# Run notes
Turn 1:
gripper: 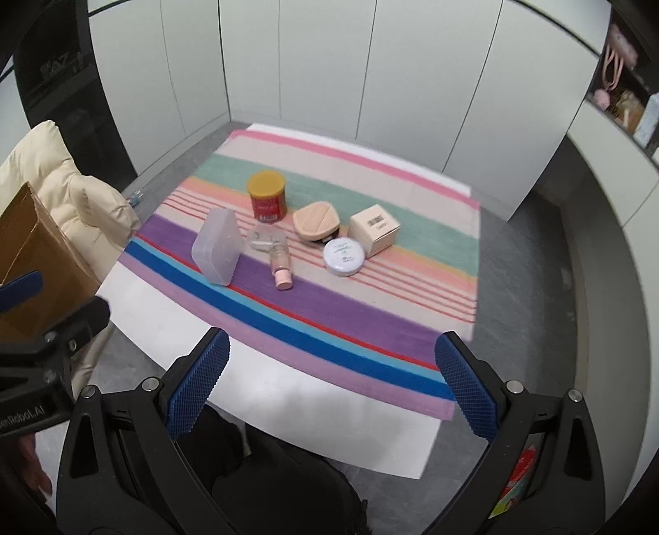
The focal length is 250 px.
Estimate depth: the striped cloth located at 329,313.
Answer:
Approximately 31.3 cm.
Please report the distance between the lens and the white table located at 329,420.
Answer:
Depth: 24.3 cm.
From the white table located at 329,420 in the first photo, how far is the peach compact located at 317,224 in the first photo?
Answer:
My estimate is 24.9 cm.
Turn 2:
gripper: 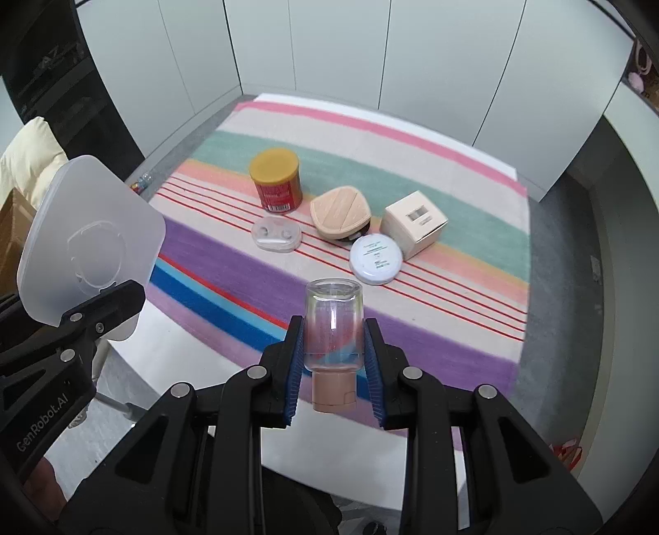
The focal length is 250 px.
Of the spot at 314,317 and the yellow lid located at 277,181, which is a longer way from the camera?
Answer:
The yellow lid located at 277,181, by depth.
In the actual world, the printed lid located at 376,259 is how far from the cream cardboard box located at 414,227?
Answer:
Around 5.2 cm.
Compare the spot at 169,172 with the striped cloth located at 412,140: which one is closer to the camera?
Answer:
It looks like the striped cloth located at 412,140 is nearer.
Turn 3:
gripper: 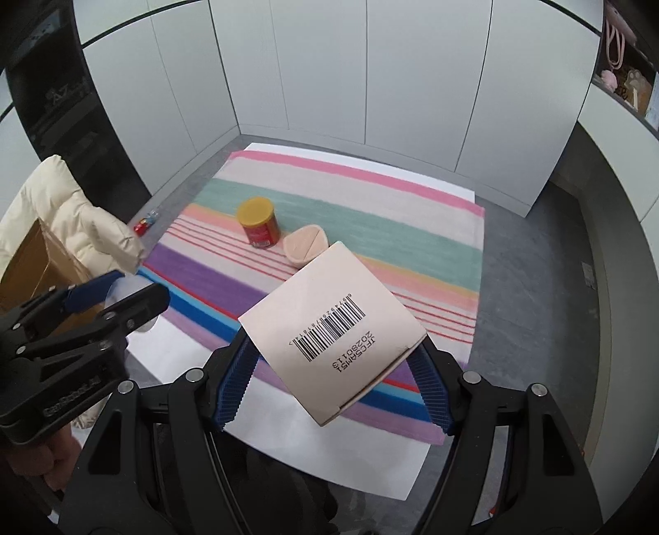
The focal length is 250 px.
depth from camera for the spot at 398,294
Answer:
Approximately 34.0 cm.
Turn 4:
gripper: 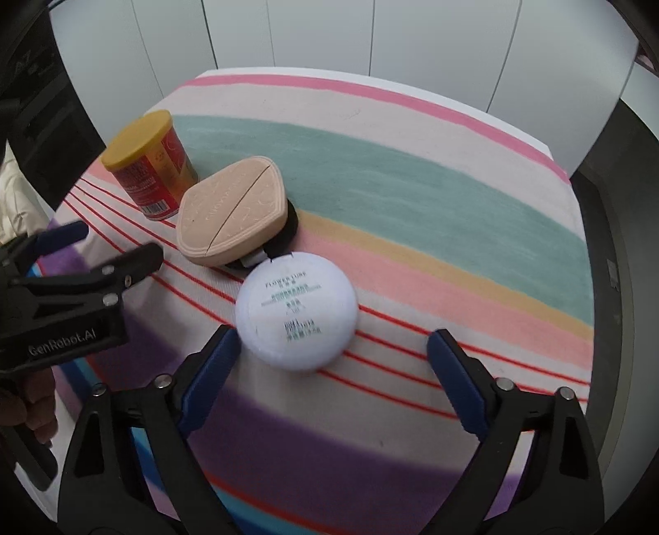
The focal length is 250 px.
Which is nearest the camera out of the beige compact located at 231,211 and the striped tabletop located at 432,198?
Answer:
It's the beige compact.
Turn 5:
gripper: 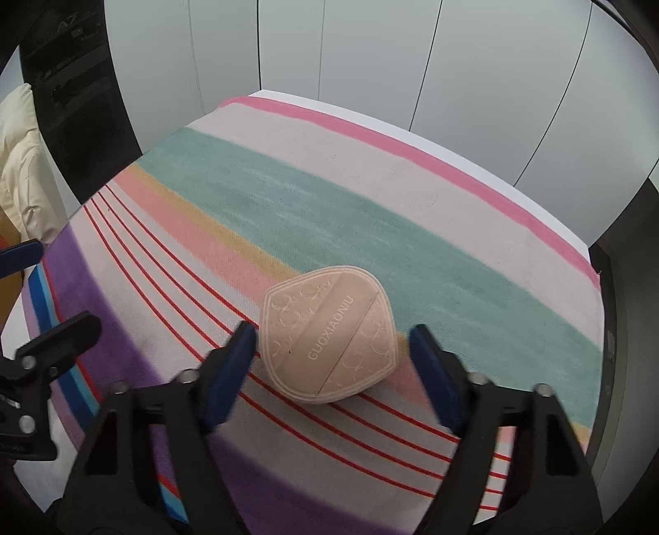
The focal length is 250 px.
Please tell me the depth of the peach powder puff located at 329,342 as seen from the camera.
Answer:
It's about 10.4 cm away.
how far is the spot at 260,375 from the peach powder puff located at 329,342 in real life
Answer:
Best guess: 5.0 cm.
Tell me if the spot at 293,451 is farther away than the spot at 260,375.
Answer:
no
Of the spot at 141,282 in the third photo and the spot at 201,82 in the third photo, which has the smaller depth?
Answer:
That's the spot at 141,282 in the third photo.
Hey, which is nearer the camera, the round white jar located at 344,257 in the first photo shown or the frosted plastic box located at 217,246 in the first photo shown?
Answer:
The frosted plastic box is in front.
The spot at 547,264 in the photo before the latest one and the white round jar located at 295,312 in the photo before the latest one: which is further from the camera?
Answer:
The more distant is the spot at 547,264 in the photo before the latest one.
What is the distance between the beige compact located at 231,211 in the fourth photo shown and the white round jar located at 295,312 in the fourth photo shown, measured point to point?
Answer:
5.6 cm
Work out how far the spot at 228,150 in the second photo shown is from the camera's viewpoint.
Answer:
Approximately 36.5 cm.
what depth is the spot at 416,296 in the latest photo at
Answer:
The depth is 15.4 cm.
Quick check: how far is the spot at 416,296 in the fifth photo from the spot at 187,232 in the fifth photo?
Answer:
approx 16.8 cm
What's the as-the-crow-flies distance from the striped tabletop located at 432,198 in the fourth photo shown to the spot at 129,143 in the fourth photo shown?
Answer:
~20.5 cm
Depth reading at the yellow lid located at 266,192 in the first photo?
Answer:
Approximately 33.5 cm.
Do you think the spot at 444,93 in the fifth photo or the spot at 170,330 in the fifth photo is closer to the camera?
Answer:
The spot at 170,330 in the fifth photo, it seems.
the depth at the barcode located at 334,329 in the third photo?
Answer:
The camera is 8.3 cm from the barcode located at 334,329 in the third photo.
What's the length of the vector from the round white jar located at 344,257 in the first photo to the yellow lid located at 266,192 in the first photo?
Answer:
Roughly 14.0 cm.
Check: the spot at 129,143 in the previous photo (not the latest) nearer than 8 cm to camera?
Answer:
no
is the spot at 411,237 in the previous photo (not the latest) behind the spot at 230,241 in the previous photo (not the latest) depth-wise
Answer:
yes
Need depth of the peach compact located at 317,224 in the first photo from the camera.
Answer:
34.5 cm.
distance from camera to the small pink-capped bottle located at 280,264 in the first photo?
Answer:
32.2 cm, roughly.
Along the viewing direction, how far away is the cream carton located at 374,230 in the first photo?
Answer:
About 33.3 cm.
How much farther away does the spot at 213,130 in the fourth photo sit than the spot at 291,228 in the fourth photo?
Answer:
Something like 7.0 cm.
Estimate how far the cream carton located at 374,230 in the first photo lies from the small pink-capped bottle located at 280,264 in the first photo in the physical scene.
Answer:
It comes to 13.0 cm.
